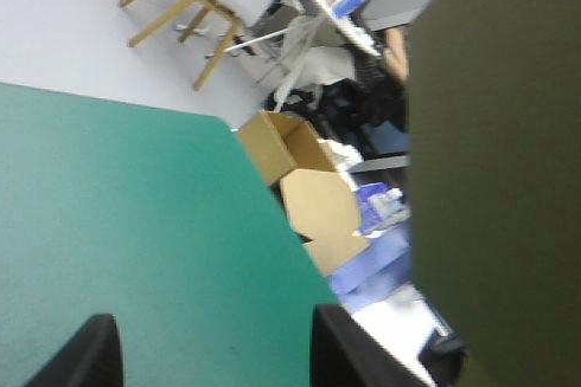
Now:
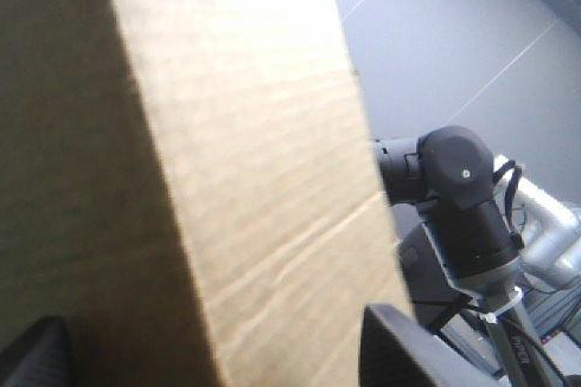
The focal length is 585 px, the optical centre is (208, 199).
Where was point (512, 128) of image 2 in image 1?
out of view
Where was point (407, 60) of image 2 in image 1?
out of view
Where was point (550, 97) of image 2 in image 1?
out of view
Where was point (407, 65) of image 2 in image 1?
out of view
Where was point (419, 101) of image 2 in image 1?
out of view
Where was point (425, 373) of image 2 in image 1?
on the gripper
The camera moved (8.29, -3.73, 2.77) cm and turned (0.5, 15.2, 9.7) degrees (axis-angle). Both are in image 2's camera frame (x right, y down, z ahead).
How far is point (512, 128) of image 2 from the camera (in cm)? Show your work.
Match in image 1: out of view, so can't triangulate
Estimated depth ≈ 144.8 cm
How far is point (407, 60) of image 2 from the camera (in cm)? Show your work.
Match in image 1: out of view, so can't triangulate
Estimated depth ≈ 147.7 cm
